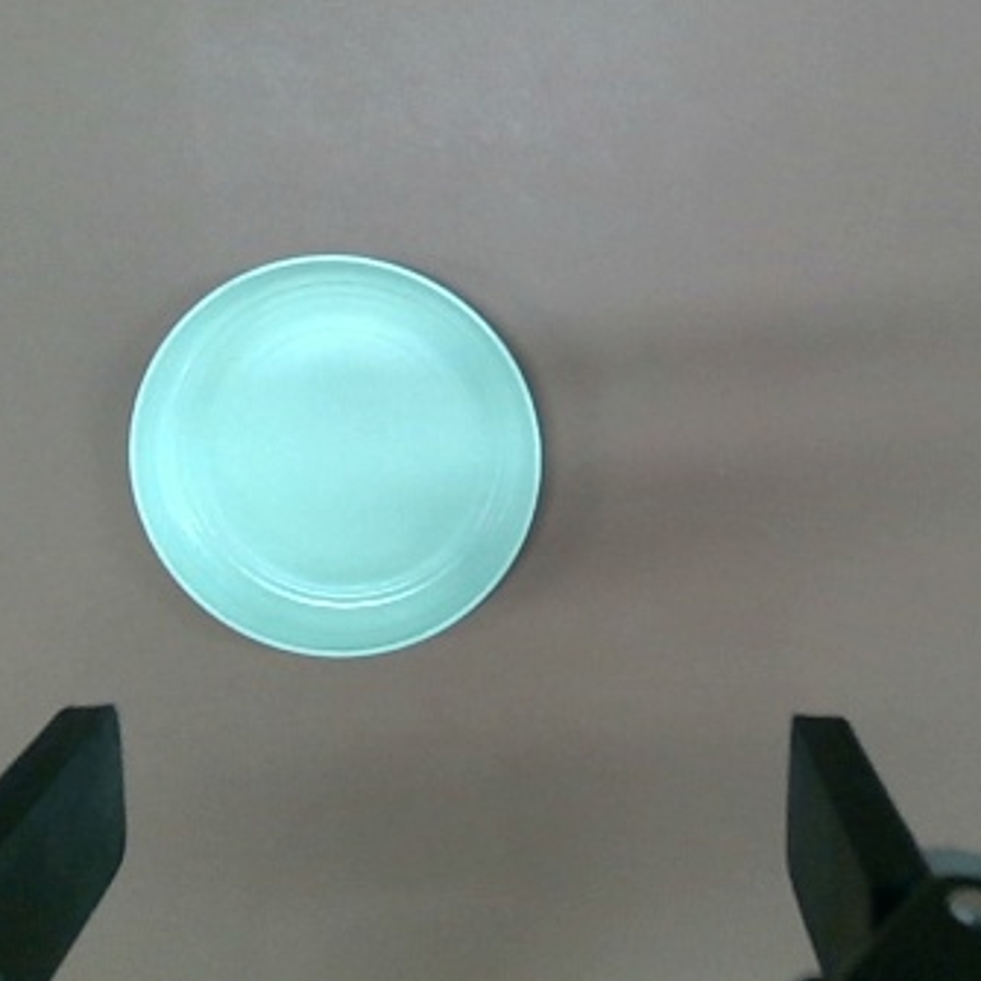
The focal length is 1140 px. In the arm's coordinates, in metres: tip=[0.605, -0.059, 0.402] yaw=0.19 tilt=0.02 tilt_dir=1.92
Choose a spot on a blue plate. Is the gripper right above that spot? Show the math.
Blue plate: pixel (335, 426)
Where the gripper would land: (513, 375)
Gap right in the picture ≈ -0.089 m
Gap up in the picture ≈ -0.028 m
Picture right, in the arm's axes = (cos(yaw), sin(yaw)) = (cos(0.19), sin(0.19)) = (0.982, 0.189)
Picture up, in the arm's axes = (-sin(yaw), cos(yaw)) = (-0.189, 0.982)
Move = gap right · picture right + gap up · picture up = -0.089 · (0.982, 0.189) + (-0.028) · (-0.189, 0.982) = (-0.082, -0.044) m
Goal = tip + move = (0.605, -0.059) + (-0.082, -0.044) = (0.523, -0.103) m
Distance to move = √((-0.082)² + (-0.044)²) = 0.093 m
Lined up (within 0.02 m)? 0.093 ≥ 0.02, so no
